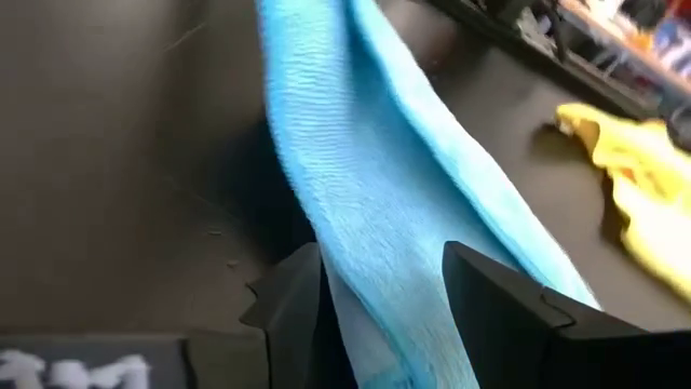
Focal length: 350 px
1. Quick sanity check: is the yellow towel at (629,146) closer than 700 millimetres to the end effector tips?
Yes.
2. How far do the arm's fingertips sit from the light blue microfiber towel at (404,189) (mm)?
38
